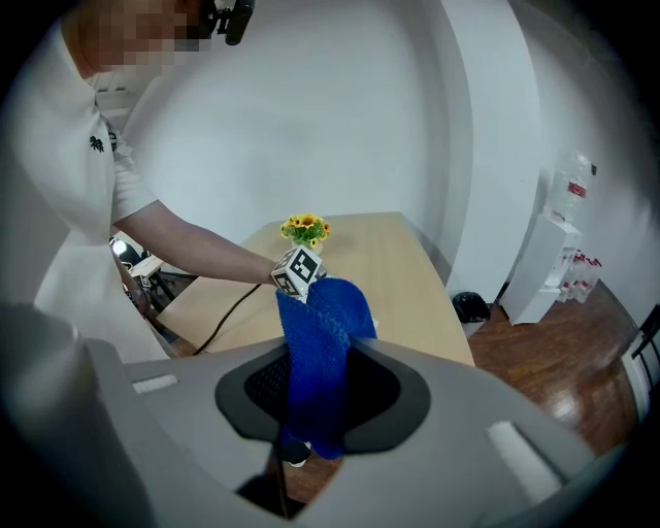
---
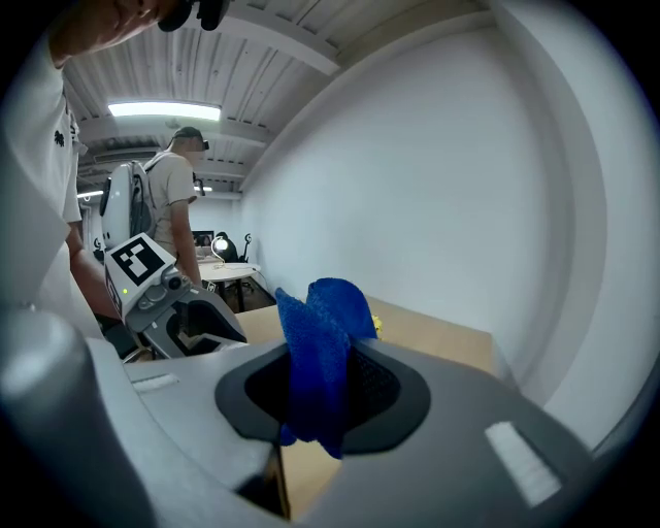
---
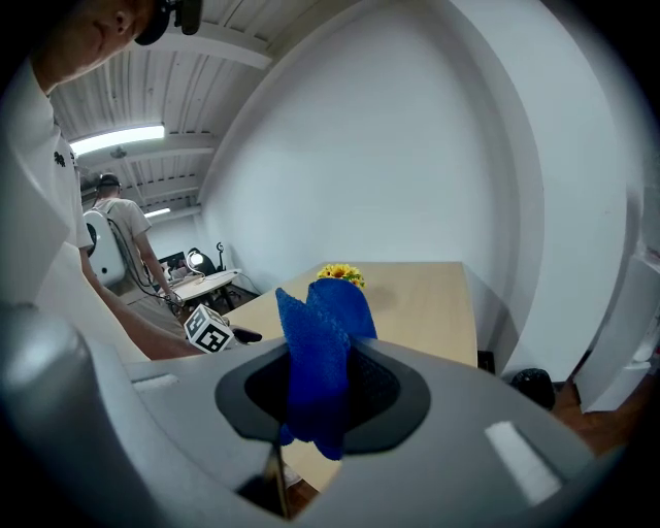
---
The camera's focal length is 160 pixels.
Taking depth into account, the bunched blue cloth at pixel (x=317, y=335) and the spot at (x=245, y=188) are 2.064 meters apart.
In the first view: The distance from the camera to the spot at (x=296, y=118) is 0.757 meters.
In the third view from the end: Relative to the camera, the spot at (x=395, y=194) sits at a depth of 0.893 meters.
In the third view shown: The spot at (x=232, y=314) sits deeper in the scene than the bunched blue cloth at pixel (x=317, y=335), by 0.600 meters.
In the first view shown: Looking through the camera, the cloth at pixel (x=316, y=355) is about 0.081 meters away.
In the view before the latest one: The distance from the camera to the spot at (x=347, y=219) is 1.112 meters.
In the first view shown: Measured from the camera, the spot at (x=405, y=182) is 0.840 meters away.
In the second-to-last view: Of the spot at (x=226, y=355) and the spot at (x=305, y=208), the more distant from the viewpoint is the spot at (x=305, y=208).
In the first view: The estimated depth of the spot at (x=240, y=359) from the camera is 0.063 meters.
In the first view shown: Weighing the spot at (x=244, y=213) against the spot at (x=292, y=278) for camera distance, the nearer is the spot at (x=292, y=278).
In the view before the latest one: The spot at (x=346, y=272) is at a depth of 1.175 meters.
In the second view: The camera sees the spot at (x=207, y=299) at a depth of 0.183 meters.
